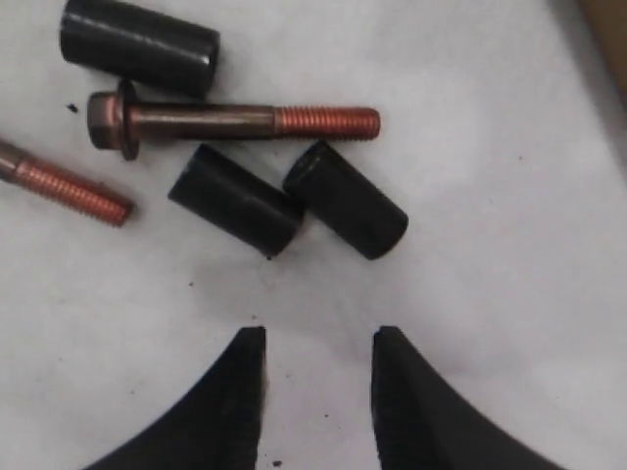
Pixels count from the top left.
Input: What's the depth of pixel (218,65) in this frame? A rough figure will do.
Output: 5 in
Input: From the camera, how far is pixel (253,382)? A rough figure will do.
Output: 4 in
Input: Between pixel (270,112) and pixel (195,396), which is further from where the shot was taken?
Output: Pixel (270,112)
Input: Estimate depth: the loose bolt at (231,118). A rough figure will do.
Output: 5 in
